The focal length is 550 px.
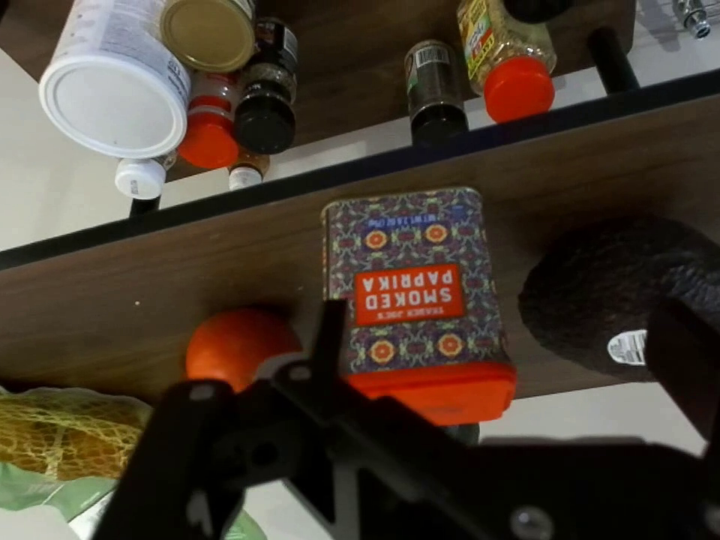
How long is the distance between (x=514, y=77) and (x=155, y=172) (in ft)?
1.055

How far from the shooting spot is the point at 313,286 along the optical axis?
0.286 m

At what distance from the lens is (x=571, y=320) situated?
221 mm

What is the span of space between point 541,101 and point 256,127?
24.2 centimetres

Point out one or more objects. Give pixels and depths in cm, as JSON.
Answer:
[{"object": "small orange-red lidded jar", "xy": [406, 286], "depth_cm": 20.4}]

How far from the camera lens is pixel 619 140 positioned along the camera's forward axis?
20.2 cm

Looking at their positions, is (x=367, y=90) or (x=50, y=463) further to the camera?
(x=367, y=90)

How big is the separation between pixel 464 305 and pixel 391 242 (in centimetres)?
3.8

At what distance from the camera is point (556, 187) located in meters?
0.224

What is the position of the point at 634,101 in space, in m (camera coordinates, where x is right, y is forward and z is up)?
(0.100, 0.193, 0.061)

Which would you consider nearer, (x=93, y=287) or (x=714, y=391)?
(x=714, y=391)

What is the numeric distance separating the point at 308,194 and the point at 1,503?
0.349 metres

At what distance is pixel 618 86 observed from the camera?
0.505m

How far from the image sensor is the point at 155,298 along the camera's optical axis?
289mm

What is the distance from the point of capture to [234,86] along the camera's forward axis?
50.6 cm

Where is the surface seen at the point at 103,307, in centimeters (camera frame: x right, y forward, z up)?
(-13.2, 29.4, -1.9)

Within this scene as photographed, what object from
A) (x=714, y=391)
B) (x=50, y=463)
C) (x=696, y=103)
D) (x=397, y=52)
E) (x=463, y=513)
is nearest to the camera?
(x=463, y=513)

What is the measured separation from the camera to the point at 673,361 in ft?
0.466
